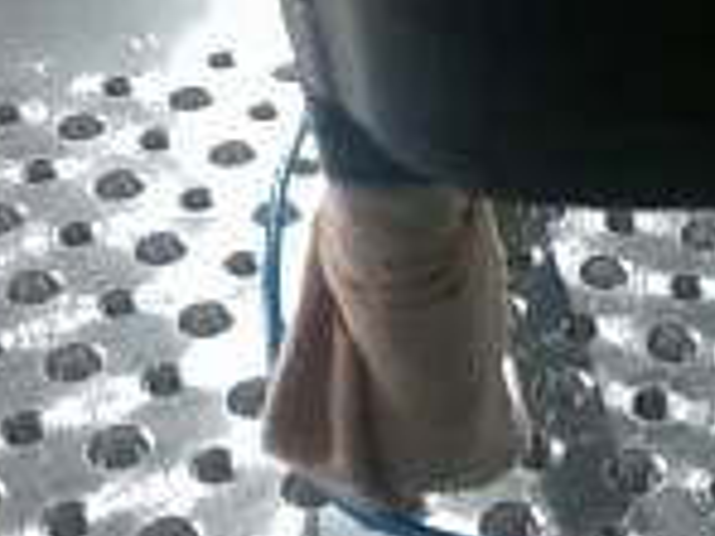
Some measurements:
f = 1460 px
1. Of the two, the point at (688, 490) and the point at (89, 12), which is closest to the camera?
Of the point at (89, 12) and the point at (688, 490), the one nearer the lens is the point at (688, 490).
2. How far does the point at (688, 490) sit from the point at (31, 528) in m?
In the real scene, the point at (31, 528) and the point at (688, 490) are separated by 0.088 m, point to point.
3. Compute the norm of the vector from the point at (582, 528) to the point at (543, 480). Report lengths in m.
The point at (582, 528) and the point at (543, 480) sit about 0.010 m from each other.
4. distance camera the point at (582, 528)
Report lengths in m.
The distance between the lens and the point at (582, 528) is 0.196 m.
5. Quick check: how far is the point at (2, 103) from the point at (89, 12) in m?
Taking depth into account, the point at (2, 103) and the point at (89, 12) are 0.034 m apart.
